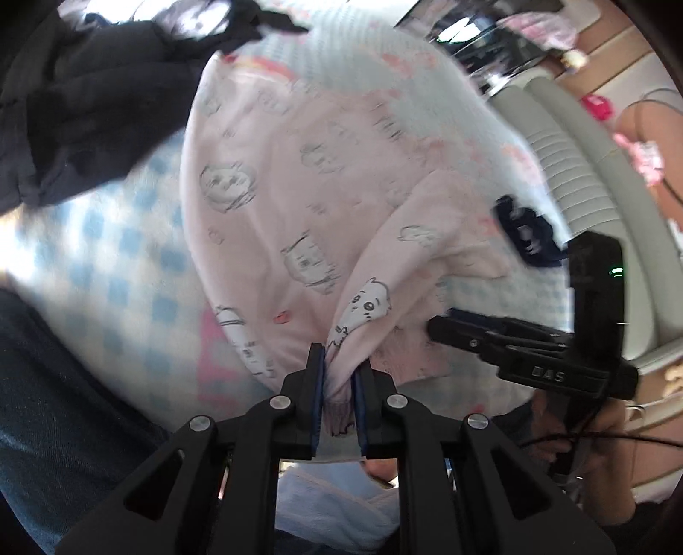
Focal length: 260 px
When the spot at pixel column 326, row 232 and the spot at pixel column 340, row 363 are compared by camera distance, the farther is the spot at pixel column 326, row 232.
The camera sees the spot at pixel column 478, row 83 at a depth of 39.6 in.
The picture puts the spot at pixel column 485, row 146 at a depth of 22.5 in.
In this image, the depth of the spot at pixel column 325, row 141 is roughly 9.1 in.
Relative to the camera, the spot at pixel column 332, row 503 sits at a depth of 8.4 in.
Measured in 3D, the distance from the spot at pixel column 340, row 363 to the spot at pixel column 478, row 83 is 66.7 in.
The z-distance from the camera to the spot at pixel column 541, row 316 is 13.4 in.
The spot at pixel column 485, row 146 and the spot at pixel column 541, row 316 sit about 19.7 in from each other.
